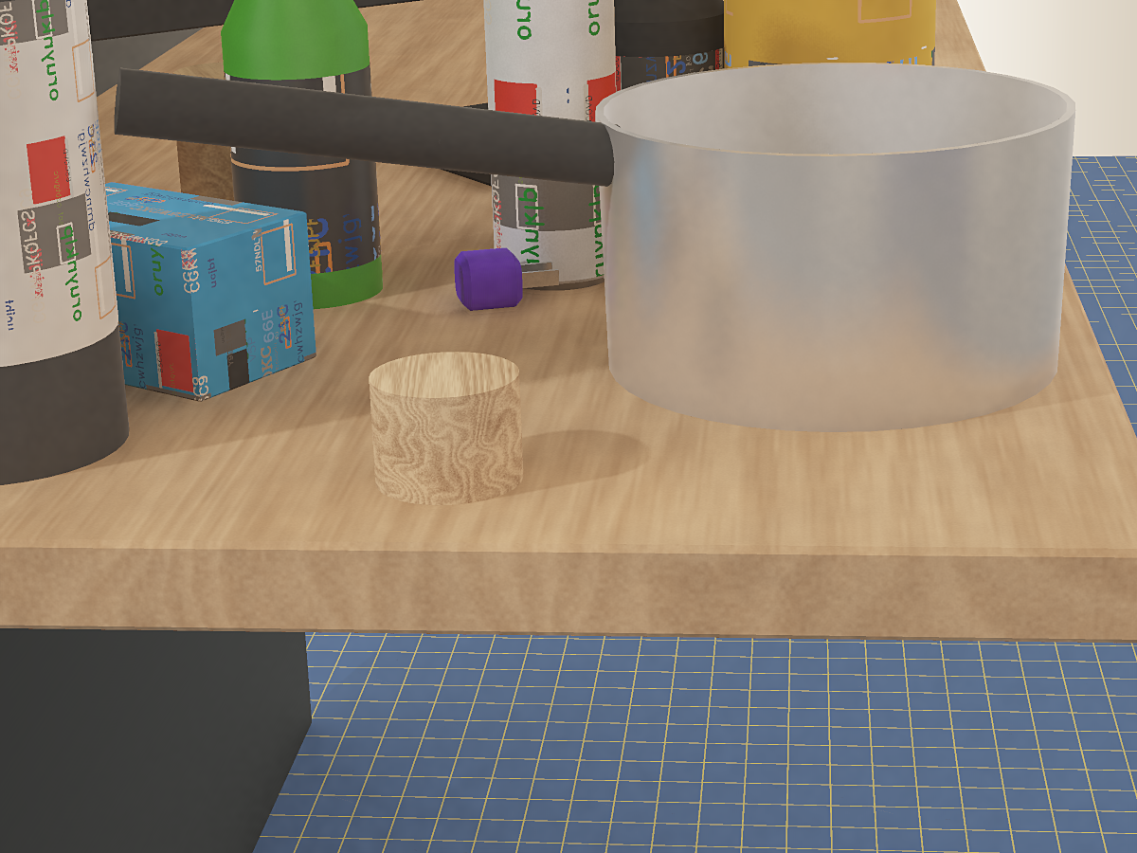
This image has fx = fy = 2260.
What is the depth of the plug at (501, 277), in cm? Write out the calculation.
Physical size ≈ 4.2 cm
Opposite edges: (454, 282), (558, 272)
Apparent size = √((558 - 454)² + (282 - 272)²) = 104 px
Distance = focal length · physical size / apparent size = 2260 · 4.2 / 104 = 91.3 cm
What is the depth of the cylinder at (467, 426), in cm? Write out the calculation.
Physical size ≈ 4.7 cm
Opposite edges: (372, 433), (520, 423)
Apparent size = √((520 - 372)² + (433 - 423)²) = 148 px
Distance = focal length · physical size / apparent size = 2260 · 4.7 / 148 = 71.8 cm
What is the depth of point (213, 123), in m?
0.748
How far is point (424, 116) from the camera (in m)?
0.767
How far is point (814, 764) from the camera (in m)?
2.502
